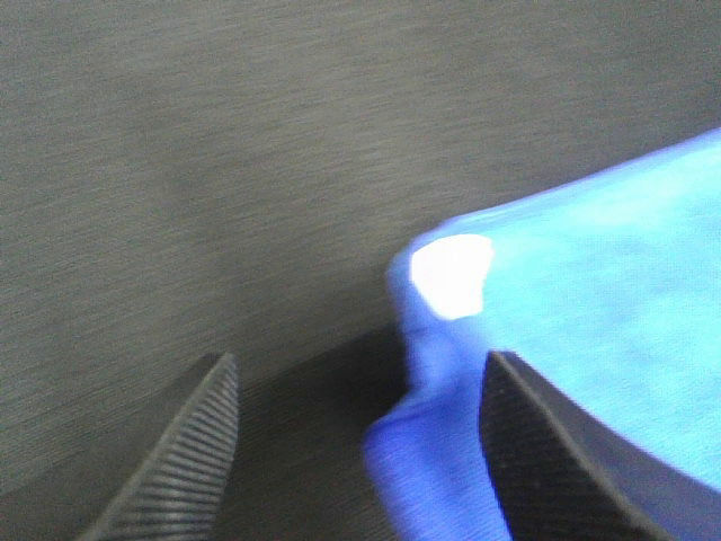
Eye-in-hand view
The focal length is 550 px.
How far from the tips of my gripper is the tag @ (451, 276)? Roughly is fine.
roughly 4 in
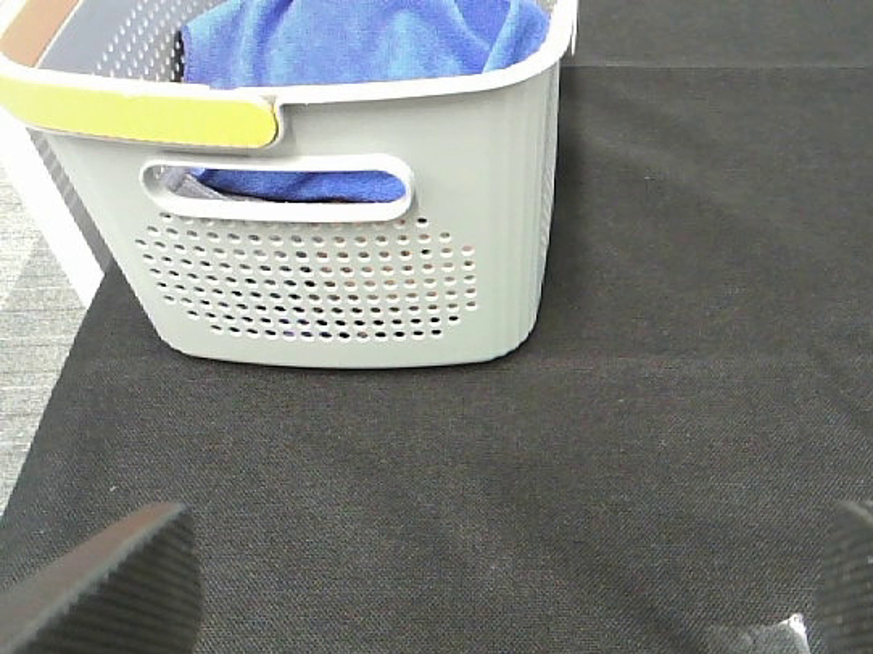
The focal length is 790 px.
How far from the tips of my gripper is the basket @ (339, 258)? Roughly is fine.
roughly 12 in
